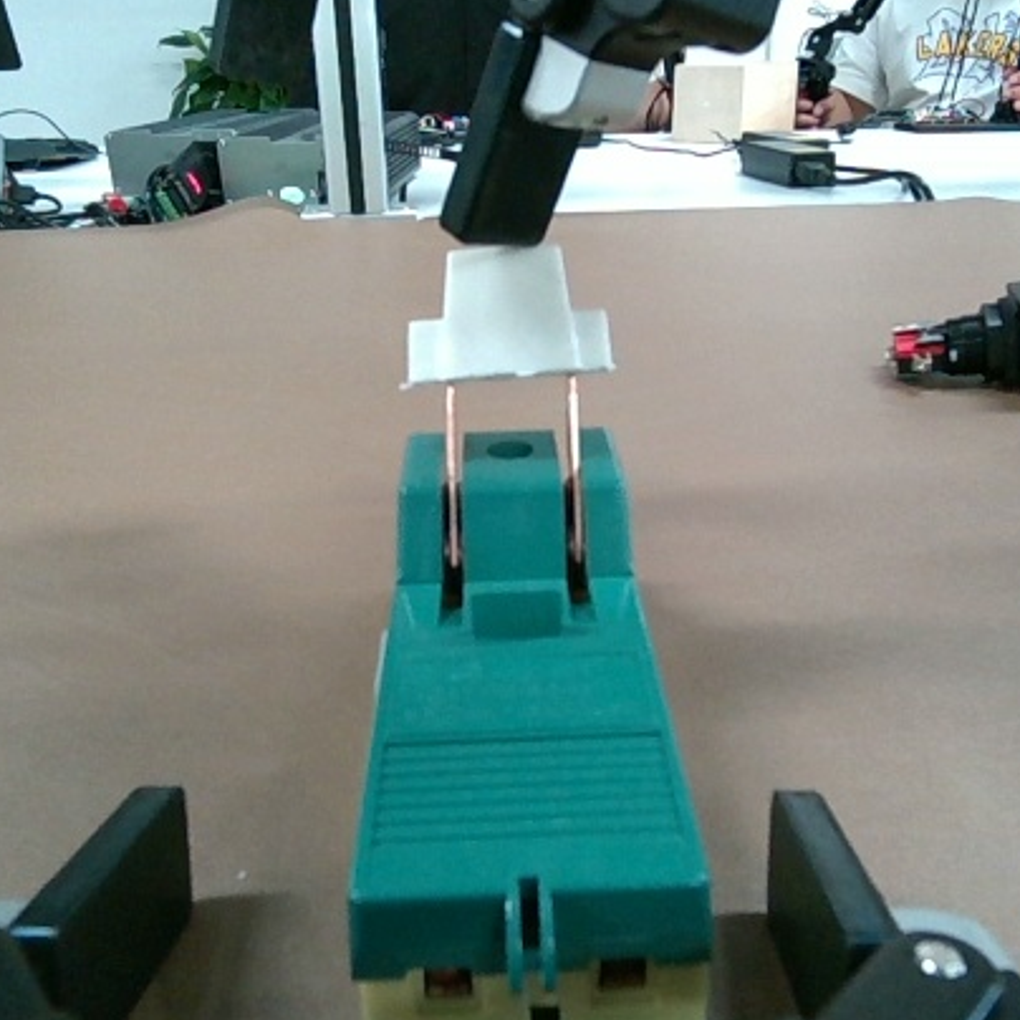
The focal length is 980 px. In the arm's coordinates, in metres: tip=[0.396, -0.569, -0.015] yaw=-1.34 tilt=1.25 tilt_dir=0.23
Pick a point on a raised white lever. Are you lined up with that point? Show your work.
Raised white lever: pixel (511, 319)
Where the gripper would land if lowered vertically: (479, 845)
Gap right in the picture ≈ 0.007 m
Gap up in the picture ≈ 0.071 m
Picture right, in the arm's axes = (cos(yaw), sin(yaw)) = (cos(-1.34), sin(-1.34)) = (0.229, -0.973)
Picture up, in the arm's axes = (-sin(yaw), cos(yaw)) = (0.973, 0.229)
Move = gap right × picture right + gap up × picture up = 0.007 × (0.229, -0.973) + 0.071 × (0.973, 0.229) = (0.071, 0.009) m
New position = tip + move = (0.396, -0.569) + (0.071, 0.009) = (0.467, -0.560) m
Distance to move = √(0.071² + 0.009²) = 0.072 m
Lined up (within 0.02 m)? 0.072 ≥ 0.02, so no
